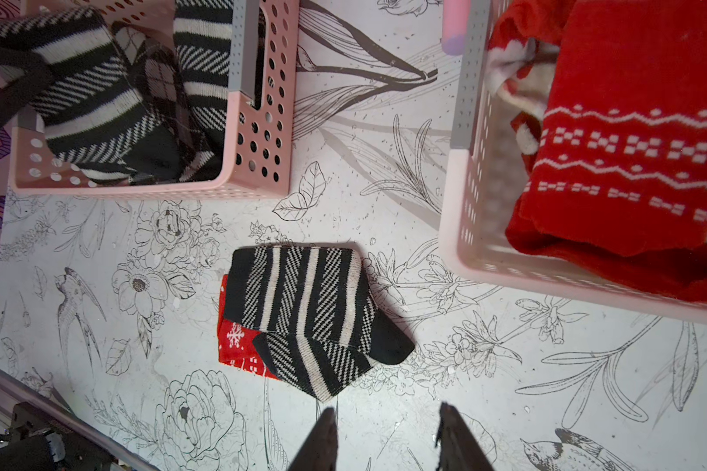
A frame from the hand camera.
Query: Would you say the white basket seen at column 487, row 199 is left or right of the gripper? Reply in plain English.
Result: To center on the white basket seen at column 487, row 199, the arm must translate right.
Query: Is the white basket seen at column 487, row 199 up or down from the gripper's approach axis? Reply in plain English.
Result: To aim directly at the white basket seen at column 487, row 199, the end effector must shift, in its own frame, up.
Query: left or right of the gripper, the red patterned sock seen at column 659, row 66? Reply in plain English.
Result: The side of the gripper that the red patterned sock seen at column 659, row 66 is on is the right.
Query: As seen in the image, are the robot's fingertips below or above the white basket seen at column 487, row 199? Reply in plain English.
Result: In the image, the robot's fingertips are below the white basket seen at column 487, row 199.
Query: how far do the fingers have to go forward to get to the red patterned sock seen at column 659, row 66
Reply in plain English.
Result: The red patterned sock seen at column 659, row 66 lies ahead of the gripper tips, along the gripper axis, by 9.4cm.
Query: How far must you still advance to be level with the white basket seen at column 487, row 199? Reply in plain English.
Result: Along where the gripper points, the separation between its tips and the white basket seen at column 487, row 199 is 16.2cm.
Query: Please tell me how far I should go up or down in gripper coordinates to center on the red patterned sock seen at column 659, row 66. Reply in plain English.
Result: The up/down move of the end effector in its own frame that lines it up with the red patterned sock seen at column 659, row 66 is 10.0cm up.
